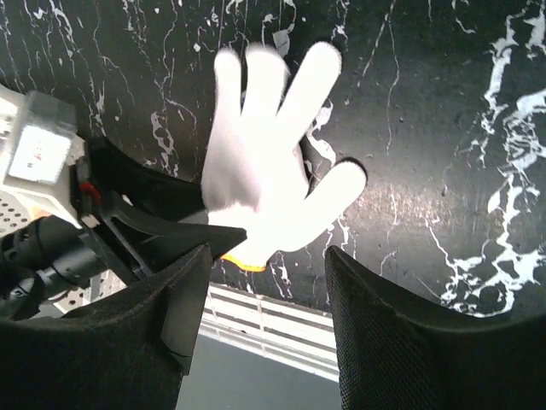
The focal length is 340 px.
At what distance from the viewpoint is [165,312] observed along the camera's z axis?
8.6cm

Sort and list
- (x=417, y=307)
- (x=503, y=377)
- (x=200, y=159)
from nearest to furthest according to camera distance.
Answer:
(x=503, y=377), (x=417, y=307), (x=200, y=159)

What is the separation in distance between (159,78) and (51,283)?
201 millimetres

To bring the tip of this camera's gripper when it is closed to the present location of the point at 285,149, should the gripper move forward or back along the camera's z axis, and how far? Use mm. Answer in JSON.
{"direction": "forward", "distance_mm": 123}

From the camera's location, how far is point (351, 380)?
0.340ft

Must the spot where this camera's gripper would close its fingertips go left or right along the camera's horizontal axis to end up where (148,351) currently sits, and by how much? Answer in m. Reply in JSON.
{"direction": "left", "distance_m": 0.026}

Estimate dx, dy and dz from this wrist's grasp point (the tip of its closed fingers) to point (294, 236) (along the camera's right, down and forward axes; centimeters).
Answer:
(2.2, 0.6, 16.5)

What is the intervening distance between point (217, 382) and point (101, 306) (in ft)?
1.561

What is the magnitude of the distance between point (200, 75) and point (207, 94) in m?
0.017

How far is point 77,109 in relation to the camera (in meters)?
0.386

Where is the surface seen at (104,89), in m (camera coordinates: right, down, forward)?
(-0.180, -0.127, 0.354)

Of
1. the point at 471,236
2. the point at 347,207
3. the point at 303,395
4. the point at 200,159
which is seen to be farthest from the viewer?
the point at 303,395

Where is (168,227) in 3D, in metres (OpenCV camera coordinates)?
(-0.074, 0.013, 0.234)

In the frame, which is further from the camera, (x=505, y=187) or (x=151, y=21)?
(x=151, y=21)

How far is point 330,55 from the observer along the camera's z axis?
0.238 meters

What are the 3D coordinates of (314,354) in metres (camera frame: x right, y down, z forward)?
(0.046, 0.166, 0.380)

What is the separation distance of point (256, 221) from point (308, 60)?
0.147m

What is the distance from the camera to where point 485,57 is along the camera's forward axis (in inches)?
7.93

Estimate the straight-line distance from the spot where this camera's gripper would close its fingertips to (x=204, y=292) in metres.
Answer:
0.033

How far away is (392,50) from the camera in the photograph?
22.2cm

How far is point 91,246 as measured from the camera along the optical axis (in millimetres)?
222

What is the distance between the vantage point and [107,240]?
22.7 centimetres

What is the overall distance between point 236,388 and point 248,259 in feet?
0.804

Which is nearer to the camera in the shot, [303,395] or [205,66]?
[205,66]

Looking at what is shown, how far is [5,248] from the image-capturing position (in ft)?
0.759

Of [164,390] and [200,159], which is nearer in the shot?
[164,390]

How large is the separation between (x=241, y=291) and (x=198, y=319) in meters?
0.274
